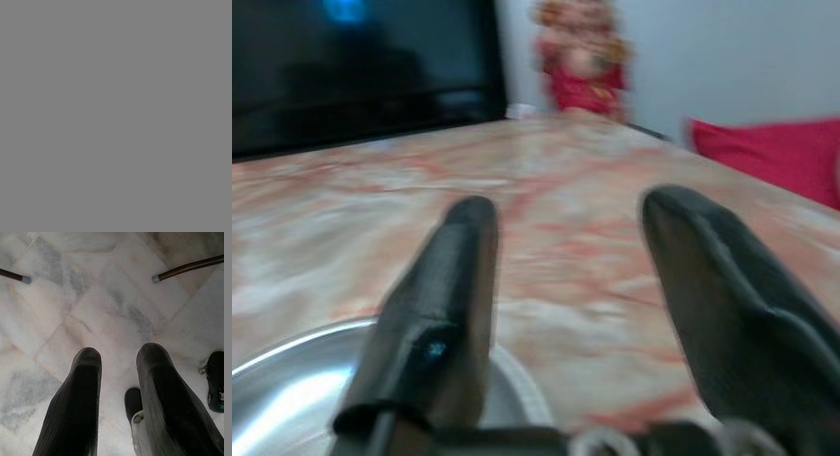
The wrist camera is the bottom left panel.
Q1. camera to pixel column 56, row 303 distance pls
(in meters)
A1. Pixel column 56, row 303 sits about 0.65 m away.

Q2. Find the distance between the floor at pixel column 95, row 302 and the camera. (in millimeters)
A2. 651 mm.

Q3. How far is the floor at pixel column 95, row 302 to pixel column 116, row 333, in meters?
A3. roughly 0.13 m

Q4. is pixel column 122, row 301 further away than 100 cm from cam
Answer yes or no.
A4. No

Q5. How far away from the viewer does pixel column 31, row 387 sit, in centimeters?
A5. Somewhere near 64 cm.

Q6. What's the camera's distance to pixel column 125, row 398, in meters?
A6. Depth: 0.62 m.

